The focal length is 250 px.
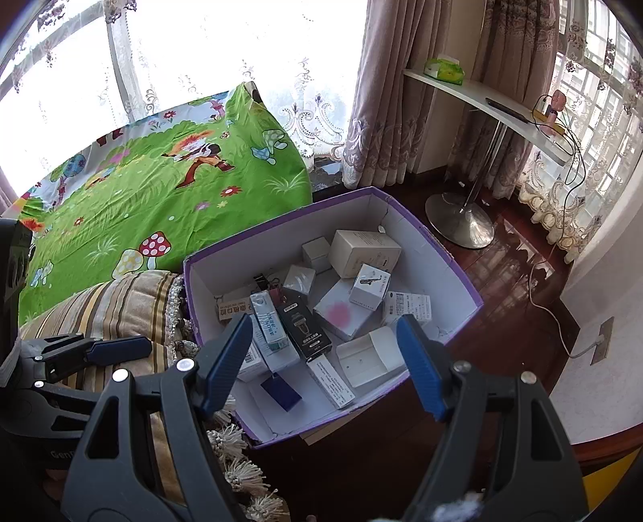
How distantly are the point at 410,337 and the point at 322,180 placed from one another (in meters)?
1.172

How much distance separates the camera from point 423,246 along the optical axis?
329mm

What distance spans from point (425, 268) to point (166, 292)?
13.37 inches

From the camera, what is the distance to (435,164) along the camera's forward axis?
1357 millimetres

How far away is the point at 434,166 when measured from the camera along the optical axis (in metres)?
1.371

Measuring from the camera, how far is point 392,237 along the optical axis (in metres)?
0.387

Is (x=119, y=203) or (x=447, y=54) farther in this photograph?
(x=447, y=54)

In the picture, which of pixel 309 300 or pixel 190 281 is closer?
pixel 190 281

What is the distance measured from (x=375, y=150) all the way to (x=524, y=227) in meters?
1.069

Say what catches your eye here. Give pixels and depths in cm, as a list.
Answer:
- purple box (462, 277): 27.6 cm

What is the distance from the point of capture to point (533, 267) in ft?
3.416

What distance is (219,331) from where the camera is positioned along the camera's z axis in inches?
11.76

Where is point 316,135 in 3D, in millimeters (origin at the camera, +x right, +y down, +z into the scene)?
(-43, -526, 1056)

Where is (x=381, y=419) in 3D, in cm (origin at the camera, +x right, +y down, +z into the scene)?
(18.3, 55.8, 65.7)

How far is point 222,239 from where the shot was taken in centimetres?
29.9

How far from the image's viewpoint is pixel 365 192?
37.1 centimetres

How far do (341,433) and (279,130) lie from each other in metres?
0.849

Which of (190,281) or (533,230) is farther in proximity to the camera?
(533,230)
